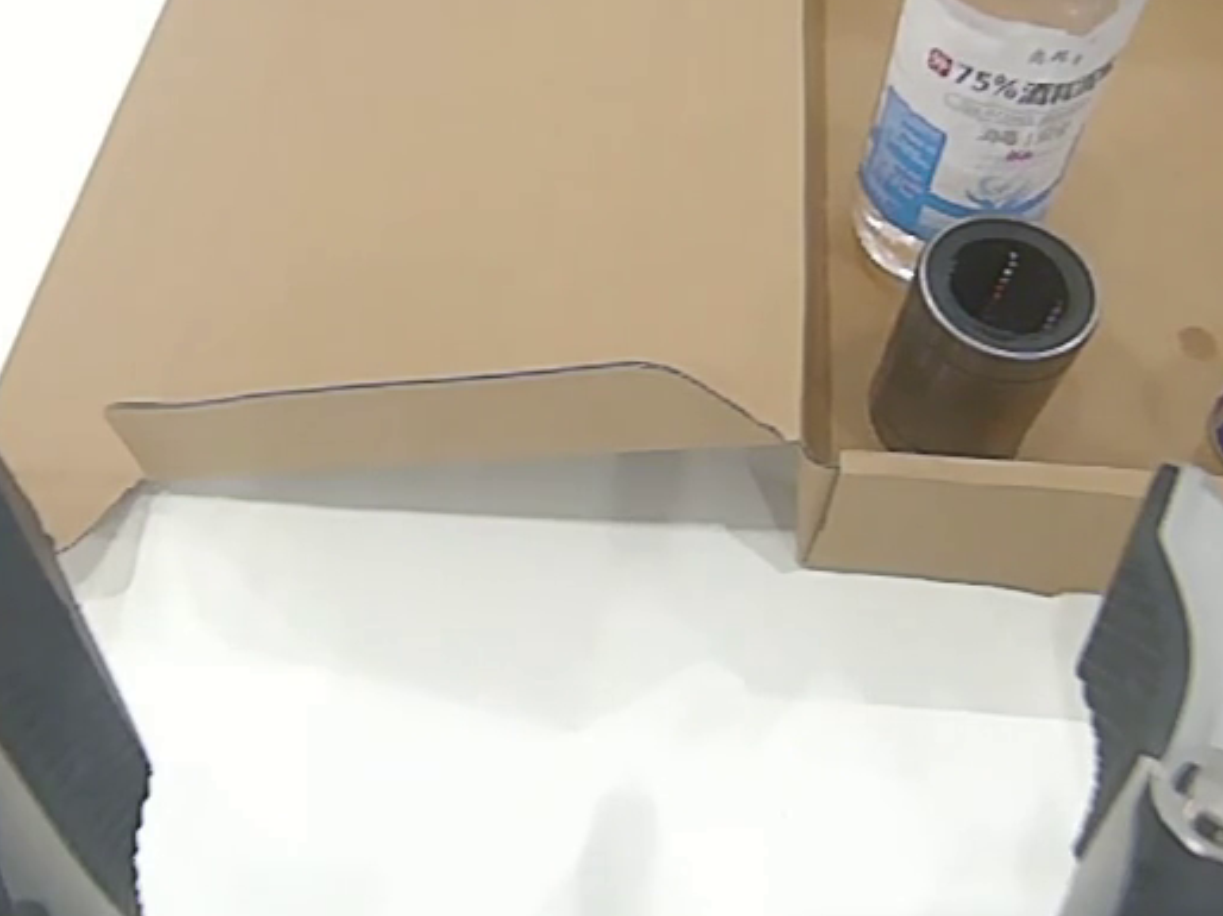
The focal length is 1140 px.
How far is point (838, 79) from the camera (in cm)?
45.5
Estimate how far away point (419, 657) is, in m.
0.34
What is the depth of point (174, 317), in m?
0.39
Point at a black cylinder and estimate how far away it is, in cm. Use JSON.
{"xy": [1000, 312], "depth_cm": 33.4}
